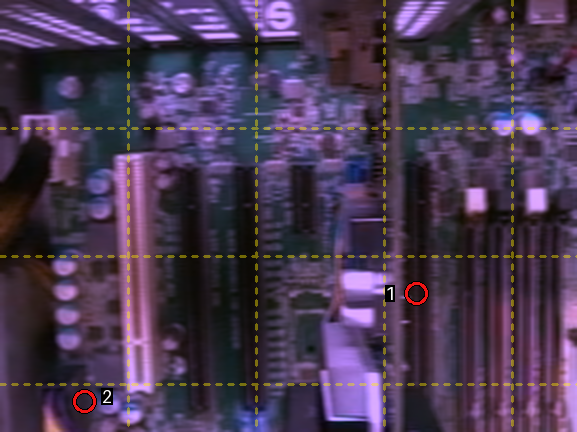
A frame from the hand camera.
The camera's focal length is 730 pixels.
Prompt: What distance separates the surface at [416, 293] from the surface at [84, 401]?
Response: 128 millimeters

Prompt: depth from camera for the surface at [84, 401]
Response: 270 millimeters

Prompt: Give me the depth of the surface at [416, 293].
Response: 266 millimeters

